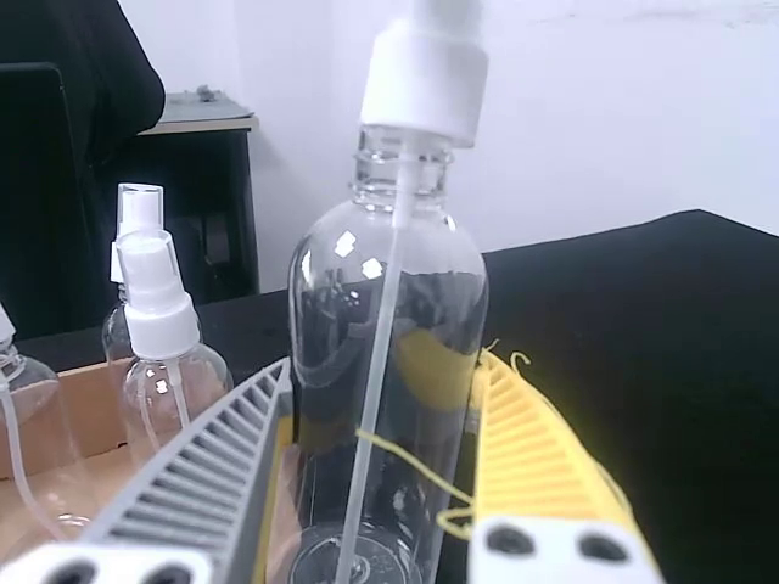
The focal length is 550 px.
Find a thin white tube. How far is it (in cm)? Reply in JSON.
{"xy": [409, 170], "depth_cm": 10.2}
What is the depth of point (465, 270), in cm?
10.9
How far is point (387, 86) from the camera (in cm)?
9.8
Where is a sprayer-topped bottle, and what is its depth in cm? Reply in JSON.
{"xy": [387, 279], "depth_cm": 10.3}
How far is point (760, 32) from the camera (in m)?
0.67
